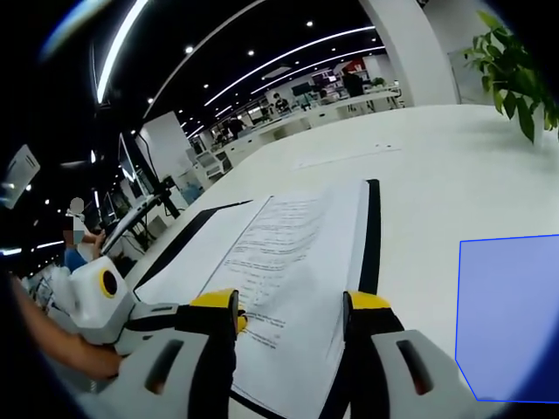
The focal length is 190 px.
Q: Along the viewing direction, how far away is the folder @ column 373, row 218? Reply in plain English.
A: Somewhere near 199 mm.
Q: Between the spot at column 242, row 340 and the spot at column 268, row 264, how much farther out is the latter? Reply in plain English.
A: Approximately 72 mm.
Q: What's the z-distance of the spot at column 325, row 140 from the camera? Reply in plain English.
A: 600 mm.
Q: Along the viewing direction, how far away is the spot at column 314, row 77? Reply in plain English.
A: 3766 mm.
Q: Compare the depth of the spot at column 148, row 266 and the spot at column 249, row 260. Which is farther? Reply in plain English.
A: The spot at column 148, row 266, I'd say.
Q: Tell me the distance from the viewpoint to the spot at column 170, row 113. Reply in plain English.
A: Somewhere near 3750 mm.
